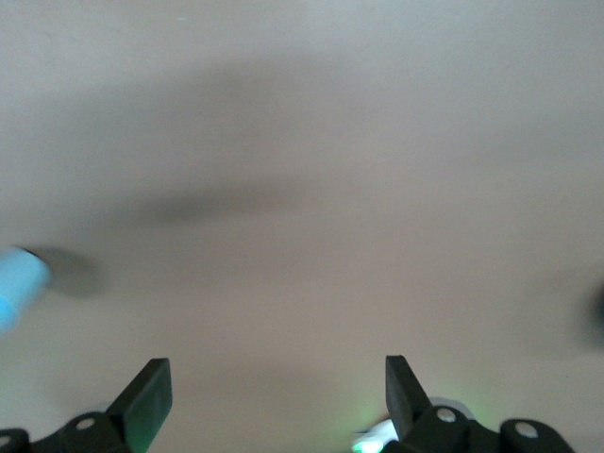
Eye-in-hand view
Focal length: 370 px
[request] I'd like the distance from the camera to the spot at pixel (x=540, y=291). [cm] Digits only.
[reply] 49.3
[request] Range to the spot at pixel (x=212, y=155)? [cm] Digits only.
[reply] 41.8
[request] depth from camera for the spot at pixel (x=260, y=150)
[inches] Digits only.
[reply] 16.3
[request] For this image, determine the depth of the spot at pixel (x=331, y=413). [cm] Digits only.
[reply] 63.3
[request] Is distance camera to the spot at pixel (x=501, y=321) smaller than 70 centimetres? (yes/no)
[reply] Yes.
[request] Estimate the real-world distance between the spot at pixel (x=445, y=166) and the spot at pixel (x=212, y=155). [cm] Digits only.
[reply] 26.6
